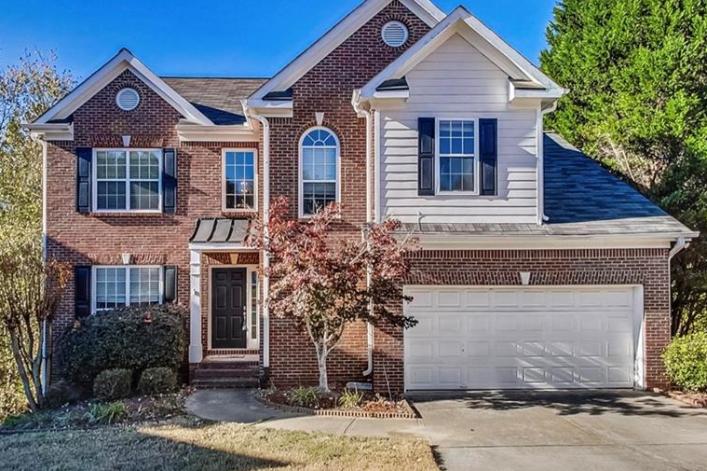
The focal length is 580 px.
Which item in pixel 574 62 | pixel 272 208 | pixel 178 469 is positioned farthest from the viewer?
pixel 574 62

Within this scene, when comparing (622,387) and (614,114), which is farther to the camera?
(614,114)

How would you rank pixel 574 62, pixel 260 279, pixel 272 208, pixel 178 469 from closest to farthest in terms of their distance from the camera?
pixel 178 469 < pixel 272 208 < pixel 260 279 < pixel 574 62

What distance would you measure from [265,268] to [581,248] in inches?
248

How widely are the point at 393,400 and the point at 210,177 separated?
272 inches

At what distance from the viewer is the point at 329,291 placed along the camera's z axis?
398 inches

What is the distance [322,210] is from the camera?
11807 mm

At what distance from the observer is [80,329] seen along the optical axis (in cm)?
1257

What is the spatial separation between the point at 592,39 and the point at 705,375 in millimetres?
8912

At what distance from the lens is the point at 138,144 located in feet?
45.7

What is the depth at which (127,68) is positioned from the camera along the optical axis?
13.8 m

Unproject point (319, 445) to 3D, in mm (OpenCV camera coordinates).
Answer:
(-472, 2852, 8047)

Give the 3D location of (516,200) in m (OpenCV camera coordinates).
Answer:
(3.28, -0.72, 11.65)

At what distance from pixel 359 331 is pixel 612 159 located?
871 centimetres

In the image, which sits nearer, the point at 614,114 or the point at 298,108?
the point at 298,108

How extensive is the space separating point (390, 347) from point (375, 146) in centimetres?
397

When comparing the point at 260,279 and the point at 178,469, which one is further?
the point at 260,279

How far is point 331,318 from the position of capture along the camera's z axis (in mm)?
10389

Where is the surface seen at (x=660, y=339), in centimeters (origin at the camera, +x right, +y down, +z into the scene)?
(611, 207, 1165)

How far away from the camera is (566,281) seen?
11.6 meters

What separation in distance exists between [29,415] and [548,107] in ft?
39.3

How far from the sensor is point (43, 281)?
485 inches

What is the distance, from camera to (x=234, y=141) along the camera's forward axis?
1400cm
